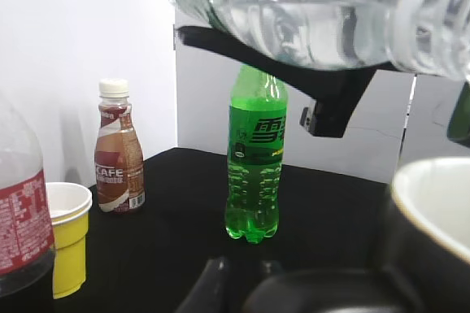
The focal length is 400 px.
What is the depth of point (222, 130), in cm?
74.6
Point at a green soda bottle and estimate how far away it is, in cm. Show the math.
Location: (259, 95)
Opposite edges: (228, 152), (281, 156)
Apparent size = sqrt((281 - 228)^2 + (156 - 152)^2) = 53 px
True size ≈ 5.7 cm
Depth = focal length * true size / apparent size = 400 * 5.7 / 53 = 43.0 cm
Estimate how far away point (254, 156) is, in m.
0.412
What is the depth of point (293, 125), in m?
0.707
